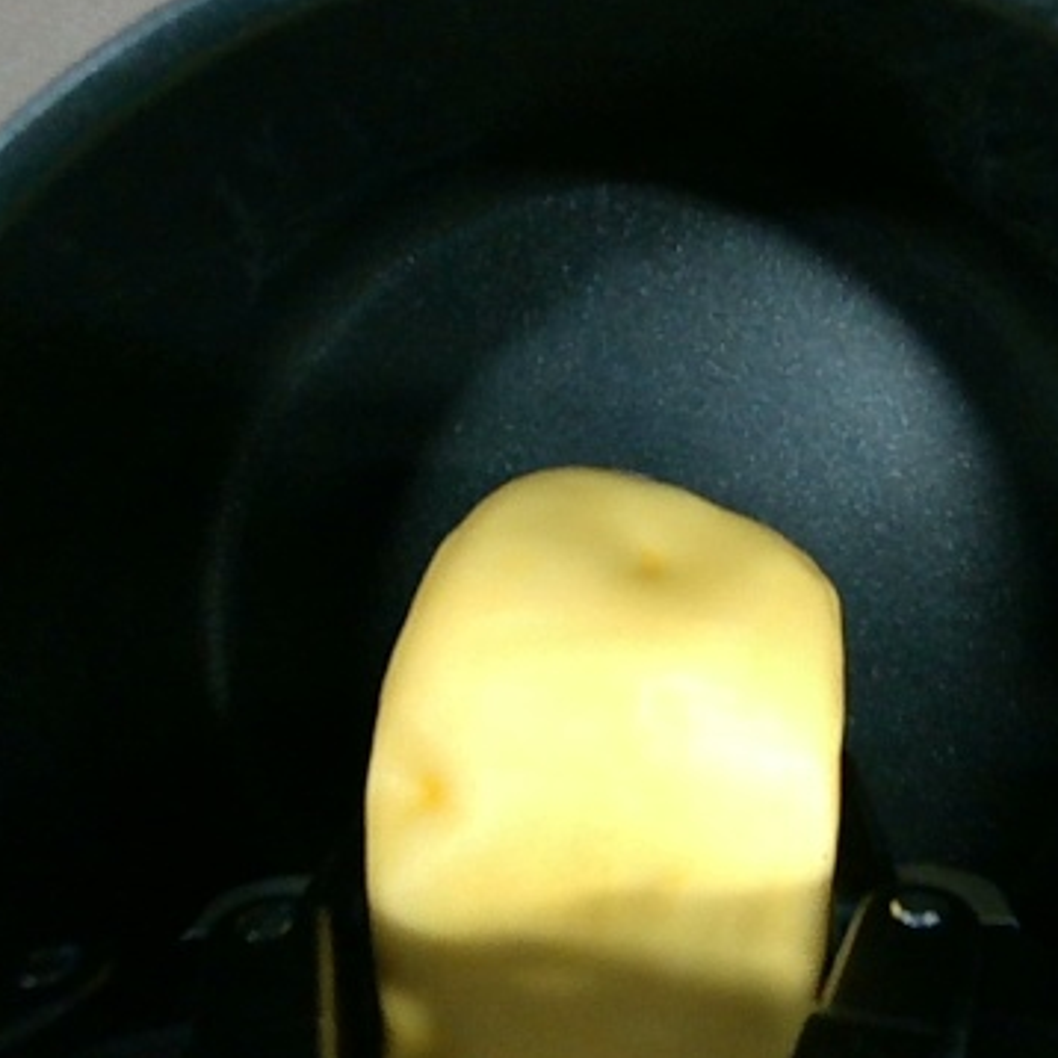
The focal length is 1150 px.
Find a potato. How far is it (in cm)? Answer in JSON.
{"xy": [601, 772], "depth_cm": 11.8}
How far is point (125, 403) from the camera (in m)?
0.147
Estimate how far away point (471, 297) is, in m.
0.184
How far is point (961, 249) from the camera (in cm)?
17.6
